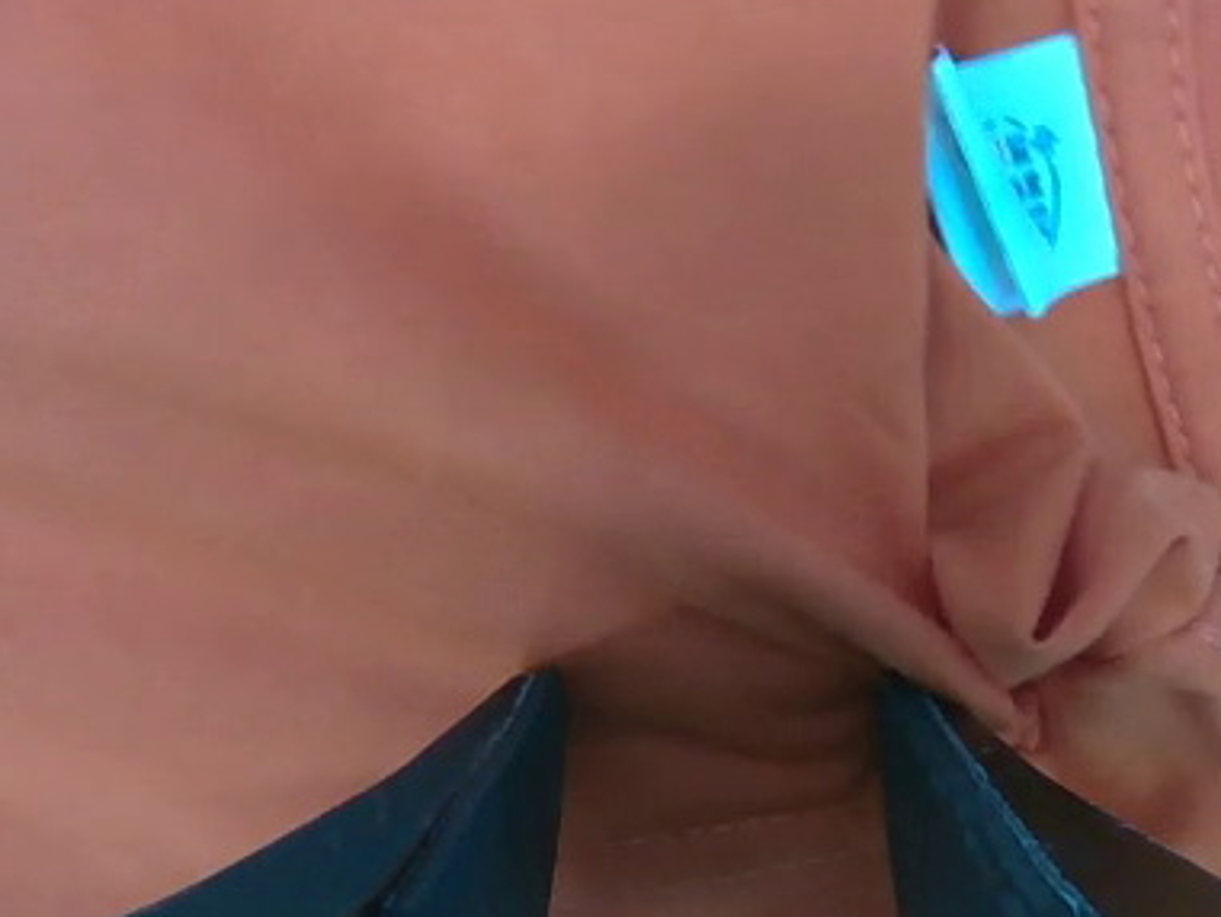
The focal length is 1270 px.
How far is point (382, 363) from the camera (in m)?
0.134
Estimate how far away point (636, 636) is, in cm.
14.3
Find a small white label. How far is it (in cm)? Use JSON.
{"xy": [1014, 165], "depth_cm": 13.1}
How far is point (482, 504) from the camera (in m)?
0.138
